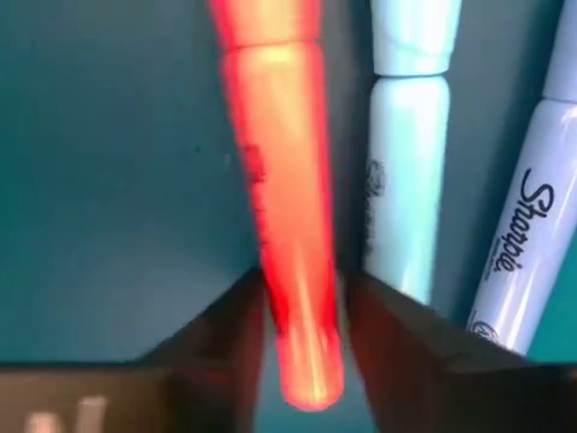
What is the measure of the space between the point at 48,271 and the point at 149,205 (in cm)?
3.4

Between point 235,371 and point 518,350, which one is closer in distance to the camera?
point 235,371

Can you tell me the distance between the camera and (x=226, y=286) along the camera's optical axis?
0.371ft

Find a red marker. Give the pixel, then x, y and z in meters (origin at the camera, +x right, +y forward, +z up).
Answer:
[277,181], at (-0.002, 0.082, 0.007)

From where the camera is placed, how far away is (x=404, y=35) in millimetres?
78

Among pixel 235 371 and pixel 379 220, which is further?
pixel 379 220

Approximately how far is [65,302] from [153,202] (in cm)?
4.1

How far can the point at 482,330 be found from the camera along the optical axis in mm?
120

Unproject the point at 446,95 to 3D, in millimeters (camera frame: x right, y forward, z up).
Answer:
(34, 86, 26)

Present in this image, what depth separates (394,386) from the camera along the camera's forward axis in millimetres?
75

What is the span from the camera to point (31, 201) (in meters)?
0.094

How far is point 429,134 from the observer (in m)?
0.086

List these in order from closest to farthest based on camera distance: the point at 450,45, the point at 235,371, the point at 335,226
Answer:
the point at 235,371
the point at 450,45
the point at 335,226

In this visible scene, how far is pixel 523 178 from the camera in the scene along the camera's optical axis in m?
0.103

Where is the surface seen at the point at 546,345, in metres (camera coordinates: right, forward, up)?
(0.092, 0.141, -0.046)

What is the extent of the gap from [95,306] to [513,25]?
0.131m

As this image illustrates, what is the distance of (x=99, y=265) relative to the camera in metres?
0.104

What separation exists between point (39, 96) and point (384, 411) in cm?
10.1
